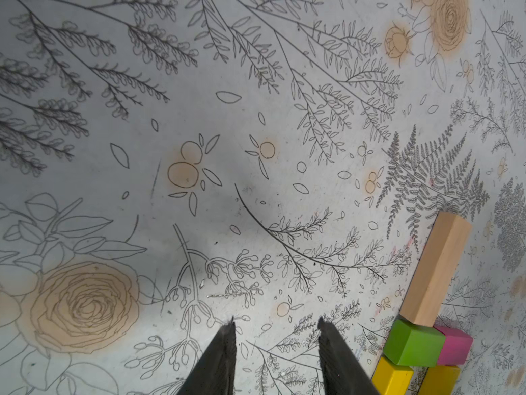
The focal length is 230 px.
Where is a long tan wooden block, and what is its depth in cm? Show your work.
Location: (450, 230)
Opposite edges: (414, 323), (457, 215)
Apparent size = √((457 - 414)² + (323 - 215)²) = 116 px
Physical size ≈ 8.7 cm
Depth = focal length · physical size / apparent size = 230 · 8.7 / 116 = 17.2 cm
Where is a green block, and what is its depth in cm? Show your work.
Location: (415, 342)
Opposite edges: (408, 365), (419, 325)
Apparent size = √((419 - 408)² + (365 - 325)²) = 41 px
Physical size ≈ 3.3 cm
Depth = focal length · physical size / apparent size = 230 · 3.3 / 41 = 18.5 cm
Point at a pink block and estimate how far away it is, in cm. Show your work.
Location: (455, 351)
Opposite edges: (453, 328), (453, 364)
Apparent size = 364 - 328 = 36 px
Physical size ≈ 3.5 cm
Depth = focal length · physical size / apparent size = 230 · 3.5 / 36 = 22.4 cm
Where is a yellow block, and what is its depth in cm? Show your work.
Location: (392, 376)
Opposite edges: (373, 375), (406, 388)
Apparent size = √((406 - 373)² + (388 - 375)²) = 35 px
Physical size ≈ 2.9 cm
Depth = focal length · physical size / apparent size = 230 · 2.9 / 35 = 19.1 cm
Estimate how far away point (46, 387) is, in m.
0.093
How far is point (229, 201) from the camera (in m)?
0.111
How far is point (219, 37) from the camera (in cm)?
9.7
